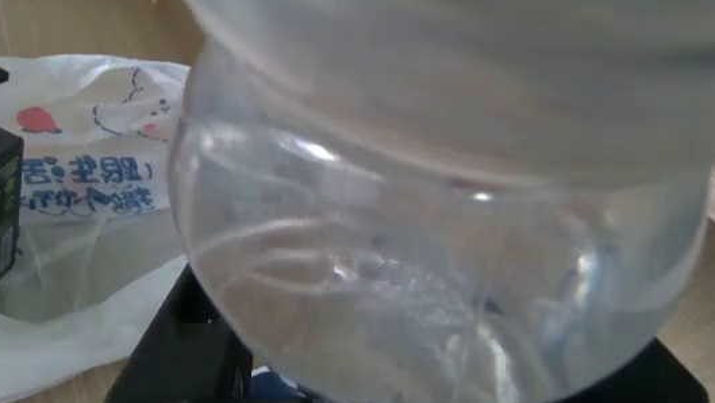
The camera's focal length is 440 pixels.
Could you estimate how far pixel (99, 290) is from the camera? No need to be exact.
Approximately 28 centimetres.

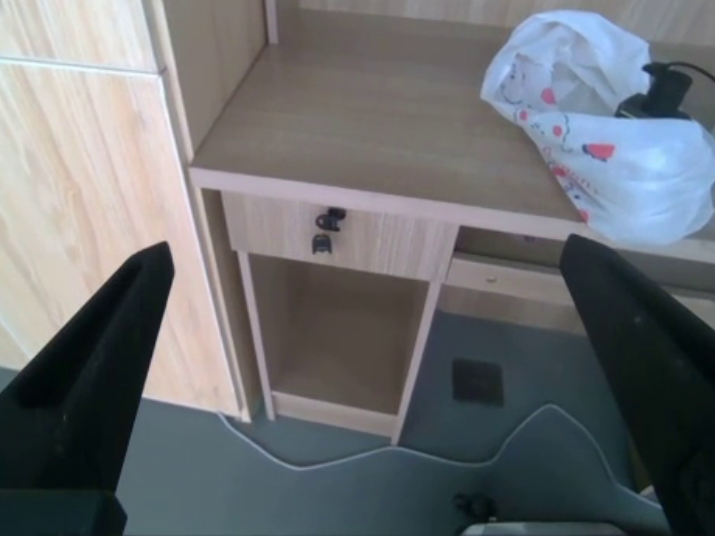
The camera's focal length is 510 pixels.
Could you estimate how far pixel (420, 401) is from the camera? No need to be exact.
Approximately 112 centimetres.

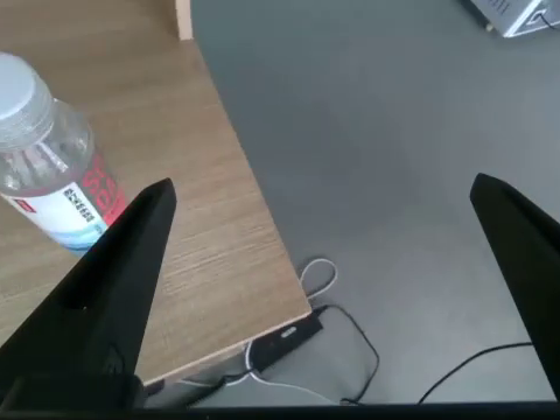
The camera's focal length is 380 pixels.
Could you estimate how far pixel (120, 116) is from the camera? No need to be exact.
Approximately 39 centimetres.

